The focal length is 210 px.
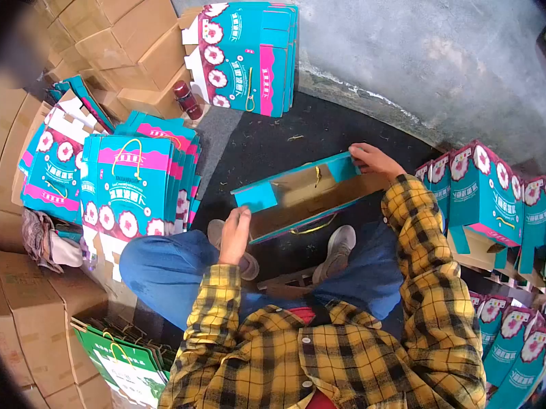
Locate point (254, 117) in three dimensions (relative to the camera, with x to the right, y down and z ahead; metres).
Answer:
(-0.086, -0.389, 0.879)

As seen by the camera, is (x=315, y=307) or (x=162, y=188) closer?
(x=315, y=307)

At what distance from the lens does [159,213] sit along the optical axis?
58.3 cm

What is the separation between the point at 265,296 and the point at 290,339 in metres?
0.191

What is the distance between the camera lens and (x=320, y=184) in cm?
76.1

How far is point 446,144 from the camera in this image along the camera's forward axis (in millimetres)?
752

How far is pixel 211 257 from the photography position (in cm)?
50.8

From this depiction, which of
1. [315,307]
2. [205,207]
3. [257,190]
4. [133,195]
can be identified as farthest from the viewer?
[205,207]

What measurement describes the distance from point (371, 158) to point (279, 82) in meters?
0.505

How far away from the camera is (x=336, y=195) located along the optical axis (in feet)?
2.536

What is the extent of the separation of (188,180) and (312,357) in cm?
74.7

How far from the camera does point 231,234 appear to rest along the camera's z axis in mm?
413

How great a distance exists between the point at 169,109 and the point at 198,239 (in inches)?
25.71

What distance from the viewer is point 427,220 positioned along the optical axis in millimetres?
298

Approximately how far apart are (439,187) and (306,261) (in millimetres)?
584

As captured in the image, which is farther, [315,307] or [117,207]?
[117,207]

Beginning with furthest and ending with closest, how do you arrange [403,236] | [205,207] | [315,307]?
[205,207] → [315,307] → [403,236]

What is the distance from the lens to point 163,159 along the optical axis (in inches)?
21.84

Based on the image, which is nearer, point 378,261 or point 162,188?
point 378,261

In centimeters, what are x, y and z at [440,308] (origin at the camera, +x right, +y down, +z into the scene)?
(22.2, 14.0, 18.7)

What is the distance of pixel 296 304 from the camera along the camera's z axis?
400 mm

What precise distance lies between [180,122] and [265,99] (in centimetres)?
38.3

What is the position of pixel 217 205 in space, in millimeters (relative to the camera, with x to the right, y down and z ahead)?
(-217, 4, 798)
